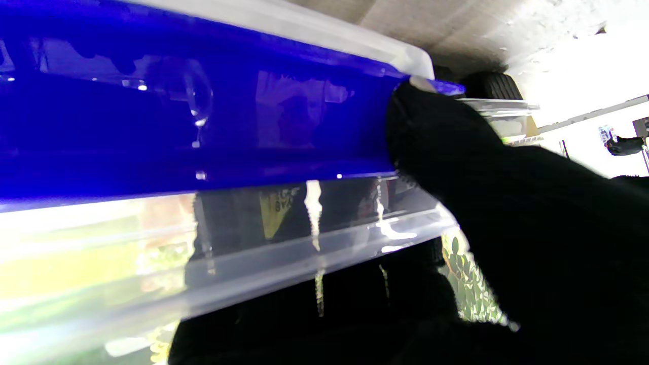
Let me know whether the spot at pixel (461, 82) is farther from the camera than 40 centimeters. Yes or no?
no
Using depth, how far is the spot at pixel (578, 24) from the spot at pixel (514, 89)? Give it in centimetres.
I'd say 6.3 centimeters.
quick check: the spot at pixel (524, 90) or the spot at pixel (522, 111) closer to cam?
The spot at pixel (522, 111), by the look of it.
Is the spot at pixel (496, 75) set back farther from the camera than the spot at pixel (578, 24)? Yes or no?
yes
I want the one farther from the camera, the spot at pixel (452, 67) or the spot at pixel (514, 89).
The spot at pixel (514, 89) is more distant.
